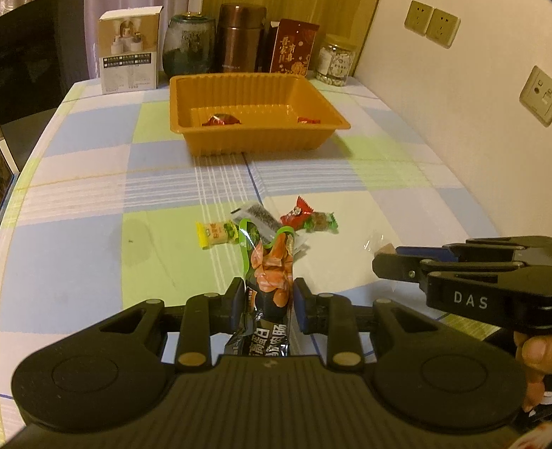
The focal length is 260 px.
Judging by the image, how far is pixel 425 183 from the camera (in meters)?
0.449

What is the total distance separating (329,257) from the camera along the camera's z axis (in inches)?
12.01

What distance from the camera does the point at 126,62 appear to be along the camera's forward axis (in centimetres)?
41.4

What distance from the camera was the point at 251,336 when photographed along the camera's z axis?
13.6 cm

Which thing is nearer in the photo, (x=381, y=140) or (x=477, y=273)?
(x=477, y=273)

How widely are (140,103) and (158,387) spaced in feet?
1.768

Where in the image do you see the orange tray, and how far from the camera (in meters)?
(257, 137), 0.365 meters

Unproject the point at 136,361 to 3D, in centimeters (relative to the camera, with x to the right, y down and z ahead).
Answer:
(-3.5, 3.5, 5.4)

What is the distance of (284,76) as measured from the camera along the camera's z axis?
0.478 m

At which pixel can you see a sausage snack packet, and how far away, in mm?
(271, 275), 148 mm

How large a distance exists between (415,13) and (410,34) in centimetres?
6.6

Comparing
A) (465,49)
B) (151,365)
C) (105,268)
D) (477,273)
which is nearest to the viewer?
(151,365)

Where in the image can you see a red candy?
(222, 120)

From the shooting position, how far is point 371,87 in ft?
2.303

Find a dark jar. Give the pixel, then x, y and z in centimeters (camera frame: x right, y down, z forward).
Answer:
(190, 44), at (-18.2, -38.5, 45.3)

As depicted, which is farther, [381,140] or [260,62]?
[260,62]

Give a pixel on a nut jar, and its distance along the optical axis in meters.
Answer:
(336,64), 0.608 meters

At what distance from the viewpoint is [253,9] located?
44.3cm

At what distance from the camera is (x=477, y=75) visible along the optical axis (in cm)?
37.5

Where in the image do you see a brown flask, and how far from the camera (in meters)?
(240, 39), 0.491 meters

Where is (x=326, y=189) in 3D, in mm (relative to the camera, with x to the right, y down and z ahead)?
(74, -50, 378)

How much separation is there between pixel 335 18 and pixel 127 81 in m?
0.585

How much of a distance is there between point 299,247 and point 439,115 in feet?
1.672
